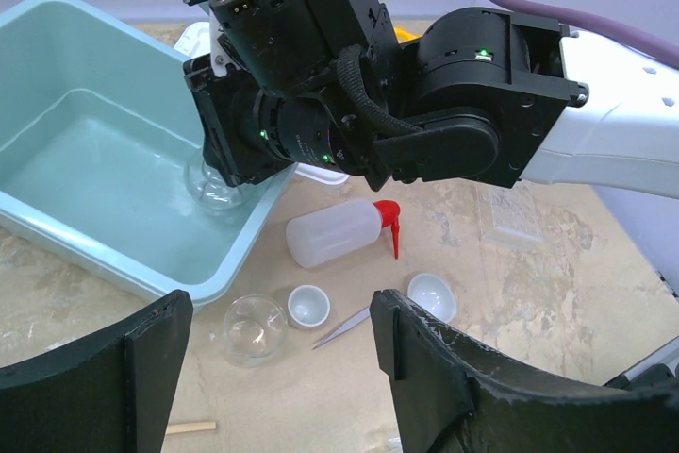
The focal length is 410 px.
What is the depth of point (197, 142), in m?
0.471
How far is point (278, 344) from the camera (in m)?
0.428
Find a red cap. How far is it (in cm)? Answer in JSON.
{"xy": [387, 207], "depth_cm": 50.5}
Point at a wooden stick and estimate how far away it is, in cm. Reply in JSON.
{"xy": [178, 428], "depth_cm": 36.1}
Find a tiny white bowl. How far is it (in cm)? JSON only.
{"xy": [309, 302], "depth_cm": 43.1}
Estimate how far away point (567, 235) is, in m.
0.634
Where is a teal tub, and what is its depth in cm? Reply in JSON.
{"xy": [54, 129], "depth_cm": 44.7}
